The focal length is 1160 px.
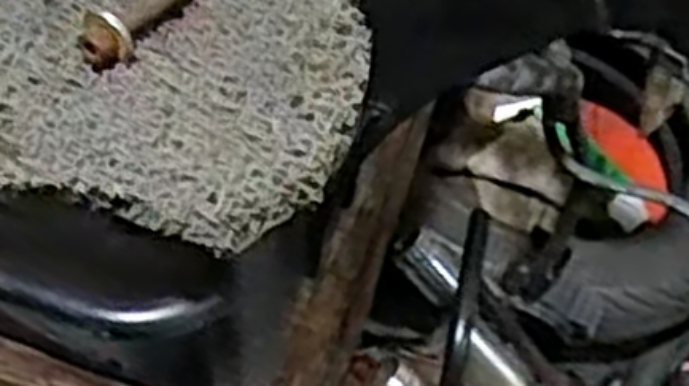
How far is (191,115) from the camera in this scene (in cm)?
39.1

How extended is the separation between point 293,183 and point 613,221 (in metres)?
0.710

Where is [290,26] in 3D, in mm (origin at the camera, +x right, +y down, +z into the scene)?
(-19, -60, 413)

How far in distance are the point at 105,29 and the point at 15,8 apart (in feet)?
0.165

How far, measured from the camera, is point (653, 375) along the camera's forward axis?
0.967 metres

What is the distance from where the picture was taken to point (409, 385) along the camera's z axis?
59.5cm

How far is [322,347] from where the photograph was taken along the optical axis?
22.05 inches

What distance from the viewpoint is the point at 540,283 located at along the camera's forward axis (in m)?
0.763

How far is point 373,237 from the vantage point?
1.982ft

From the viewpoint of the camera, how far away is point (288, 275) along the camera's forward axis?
48.4 centimetres

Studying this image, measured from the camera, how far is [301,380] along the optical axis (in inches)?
21.40

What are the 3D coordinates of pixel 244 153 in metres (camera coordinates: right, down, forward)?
(-0.032, -0.013, 0.373)

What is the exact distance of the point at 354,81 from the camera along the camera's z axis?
37.5 centimetres

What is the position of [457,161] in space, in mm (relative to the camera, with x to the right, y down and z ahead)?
(95, -28, 1003)
